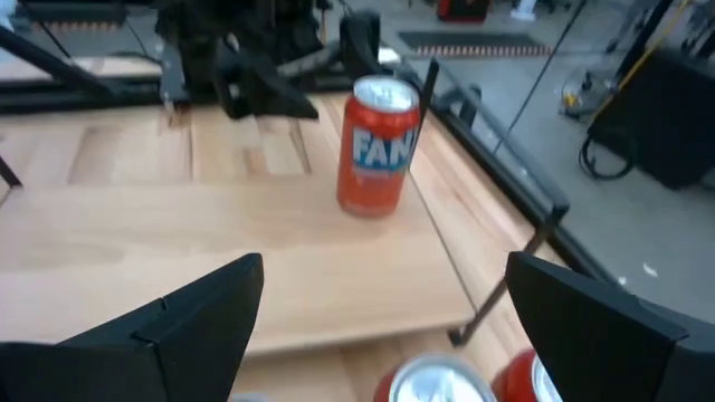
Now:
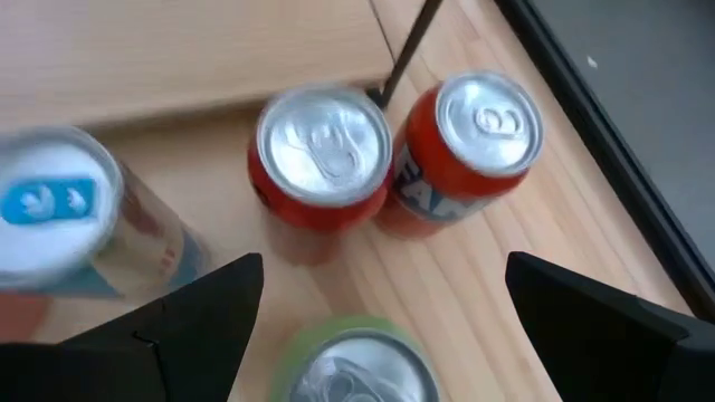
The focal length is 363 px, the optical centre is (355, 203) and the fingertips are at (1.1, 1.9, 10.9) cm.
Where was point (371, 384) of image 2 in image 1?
out of view
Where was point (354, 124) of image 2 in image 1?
[465, 394]
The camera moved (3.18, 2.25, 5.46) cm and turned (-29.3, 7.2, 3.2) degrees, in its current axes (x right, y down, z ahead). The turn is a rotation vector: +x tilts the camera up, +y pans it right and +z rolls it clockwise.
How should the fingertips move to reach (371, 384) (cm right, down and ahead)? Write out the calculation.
Match in image 1: out of view, so can't triangulate
Estimated depth ≈ 12.3 cm
Right of the camera = (x - centre x) · depth / focal length = (371 - 355) · 12.3 / 363 = 0.5 cm
Down from the camera = (y - centre y) · depth / focal length = (384 - 203) · 12.3 / 363 = 6.1 cm
From the fingertips = (right, down, depth) - fingertips = (0.5, 6.1, 12.3) - (1.1, 1.9, 10.9) = (-0.6, 4.2, 1.4) cm
Between the fingers? no
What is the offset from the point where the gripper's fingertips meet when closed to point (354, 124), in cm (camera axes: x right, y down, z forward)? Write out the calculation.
Match in image 1: (465, 394)
Lens distortion: small
With the camera's turn undone = (465, 394) rotated by (29.3, -7.2, -3.2) degrees = (411, 187)
Disparity in y = 187 - 124 = 63 px
Pixels from centre = 187 - 203 = -16 px
Depth = (focal length · move down - pixels from centre · move ahead) / disparity = (363 · 2.25 - (-16) · 5.46) / 63 = (816.75 - (-87.36)) / 63 = 904.11 / 63 = 14.4 cm
Right of the camera = (x - centre x) · depth / focal length = (354 - 355) · 14.4 / 363 = 0.0 cm
Down from the camera = (y - centre y) · depth / focal length = (124 - 203) · 14.4 / 363 = -3.1 cm
From the fingertips = (right, down, depth) - fingertips = (0.0, -3.1, 14.4) - (1.1, 1.9, 10.9) = (-1.1, -5.0, 3.5) cm
Between the fingers? no
